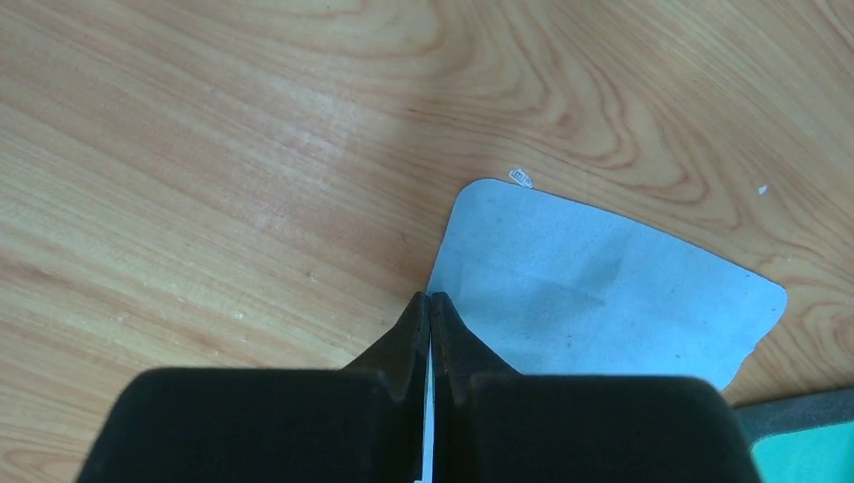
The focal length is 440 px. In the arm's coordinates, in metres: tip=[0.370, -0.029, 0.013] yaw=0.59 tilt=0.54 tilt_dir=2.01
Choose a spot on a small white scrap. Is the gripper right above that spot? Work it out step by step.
Small white scrap: pixel (520, 176)
Going straight down, the gripper lands at: (432, 296)
Gap right in the picture ~ 0.027 m
Gap up in the picture ~ 0.042 m
Picture right, in the arm's axes = (cos(yaw), sin(yaw)) = (cos(0.59), sin(0.59)) = (0.831, 0.556)
Picture up, in the arm's axes = (-sin(yaw), cos(yaw)) = (-0.556, 0.831)
Move = gap right * picture right + gap up * picture up = 0.027 * (0.831, 0.556) + 0.042 * (-0.556, 0.831) = (-0.001, 0.050) m
Goal = tip + move = (0.370, -0.029) + (-0.001, 0.050) = (0.369, 0.021) m
Distance to move = sqrt((-0.001)**2 + 0.050**2) = 0.050 m
Lined up (within 0.02 m)? 0.050 >= 0.02, so no
